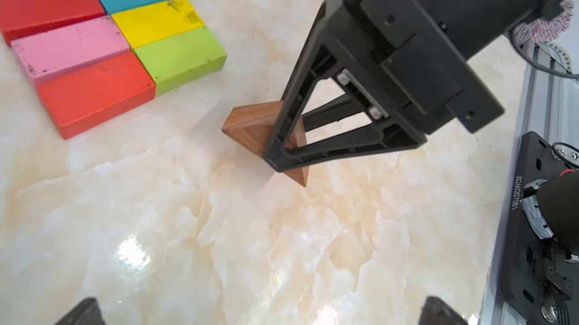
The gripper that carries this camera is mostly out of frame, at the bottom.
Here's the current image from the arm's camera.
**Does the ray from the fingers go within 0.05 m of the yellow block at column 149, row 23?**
no

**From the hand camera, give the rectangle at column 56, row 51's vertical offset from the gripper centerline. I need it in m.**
That's 0.041 m up, gripper frame.

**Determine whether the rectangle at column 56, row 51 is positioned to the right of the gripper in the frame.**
no

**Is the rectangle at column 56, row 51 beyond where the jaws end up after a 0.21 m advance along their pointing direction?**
no

